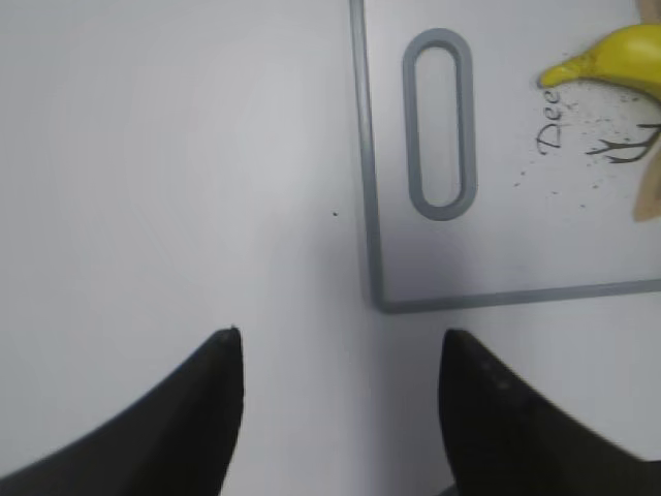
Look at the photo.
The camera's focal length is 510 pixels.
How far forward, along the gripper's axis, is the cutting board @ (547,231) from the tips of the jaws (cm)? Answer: 19.0
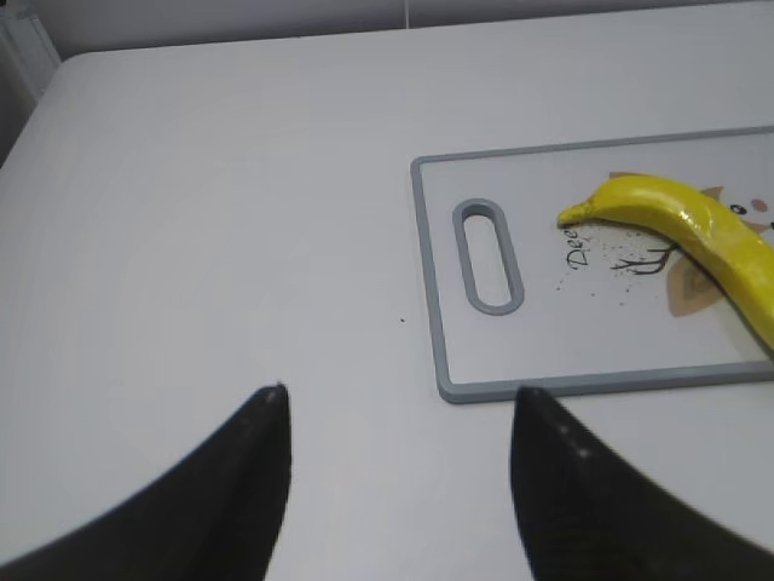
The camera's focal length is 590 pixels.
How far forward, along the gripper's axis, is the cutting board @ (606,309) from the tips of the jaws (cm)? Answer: 26.5
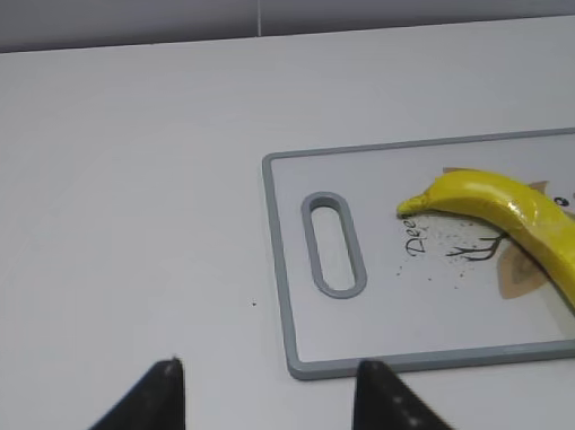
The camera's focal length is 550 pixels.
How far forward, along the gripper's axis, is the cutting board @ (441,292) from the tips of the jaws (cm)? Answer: 26.8
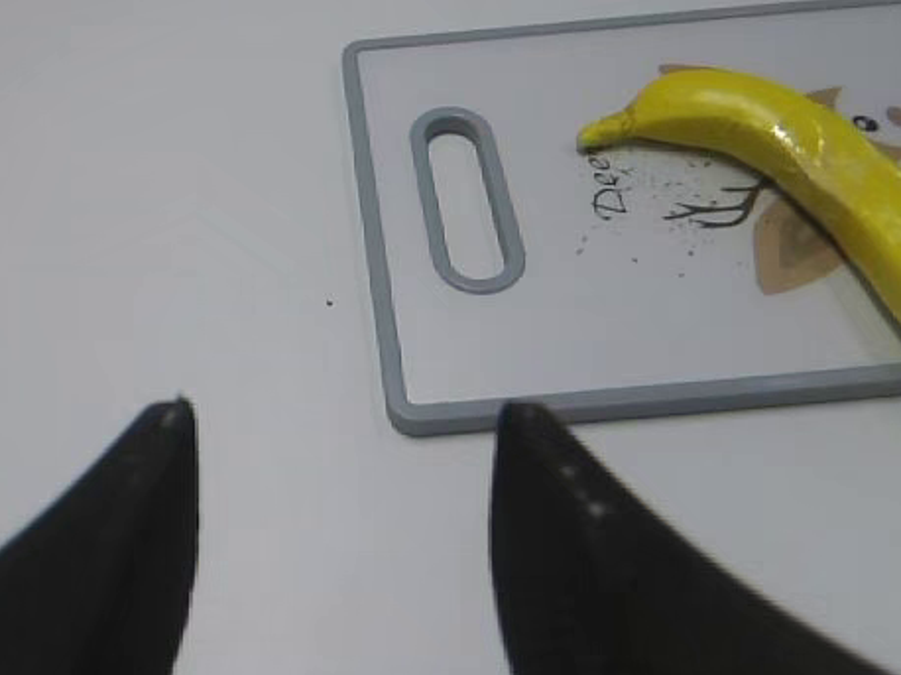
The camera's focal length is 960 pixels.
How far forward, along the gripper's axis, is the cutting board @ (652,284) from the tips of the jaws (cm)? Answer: 26.7
